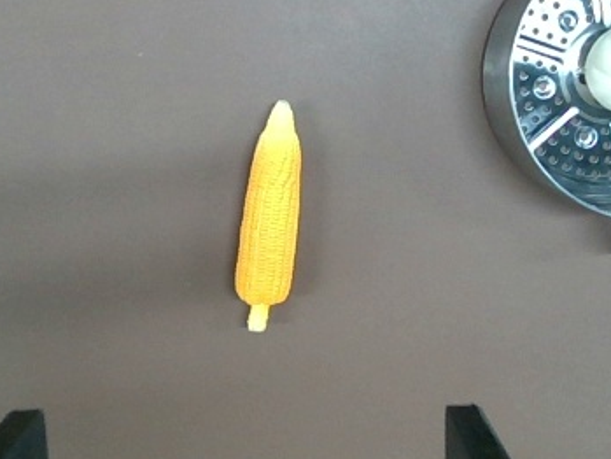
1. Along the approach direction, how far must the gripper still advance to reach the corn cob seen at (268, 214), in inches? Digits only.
17
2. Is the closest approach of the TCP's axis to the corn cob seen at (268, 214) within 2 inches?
yes
